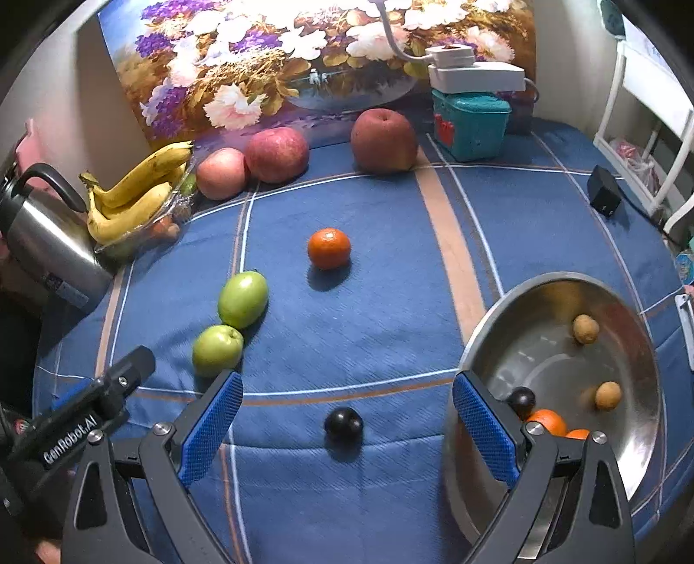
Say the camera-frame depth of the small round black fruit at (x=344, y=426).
Roughly 15.6 cm.

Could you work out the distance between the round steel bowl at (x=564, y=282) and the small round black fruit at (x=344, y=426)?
Roughly 19.9 cm.

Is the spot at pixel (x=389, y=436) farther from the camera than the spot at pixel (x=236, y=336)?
No.

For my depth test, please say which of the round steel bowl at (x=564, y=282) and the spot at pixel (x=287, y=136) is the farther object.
The spot at pixel (x=287, y=136).

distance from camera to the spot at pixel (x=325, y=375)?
Roughly 19.1 cm.

